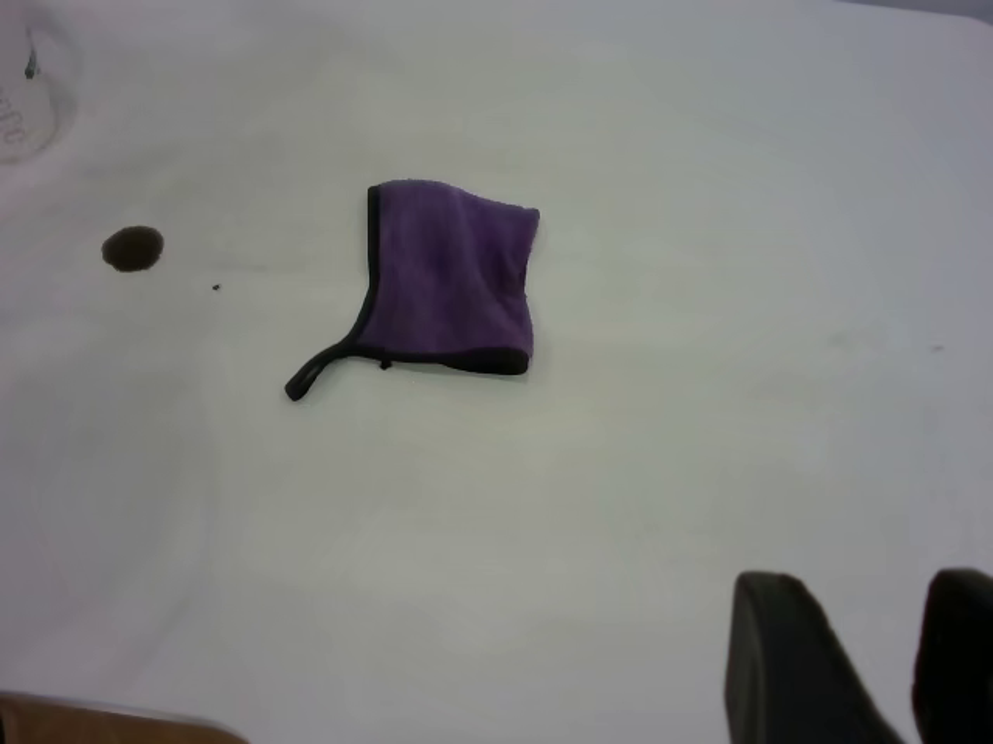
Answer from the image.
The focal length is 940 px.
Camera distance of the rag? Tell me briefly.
About 56.9 cm from the camera.
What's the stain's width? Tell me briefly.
roughly 3.7 cm
